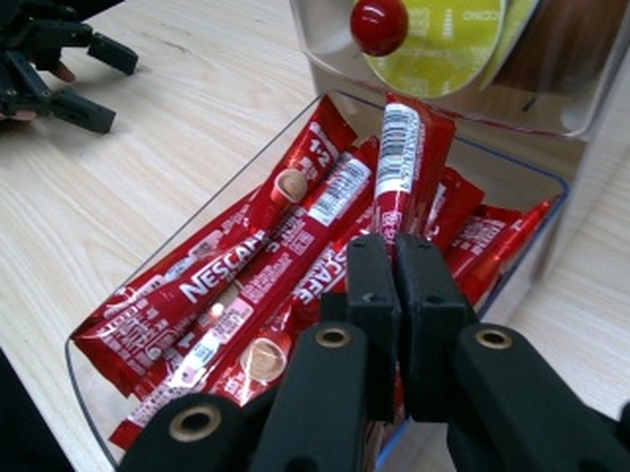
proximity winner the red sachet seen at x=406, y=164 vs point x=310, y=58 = the red sachet seen at x=406, y=164
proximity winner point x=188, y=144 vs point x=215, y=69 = point x=188, y=144
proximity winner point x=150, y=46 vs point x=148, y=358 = point x=148, y=358
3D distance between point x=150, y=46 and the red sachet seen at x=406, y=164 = 44.9 cm
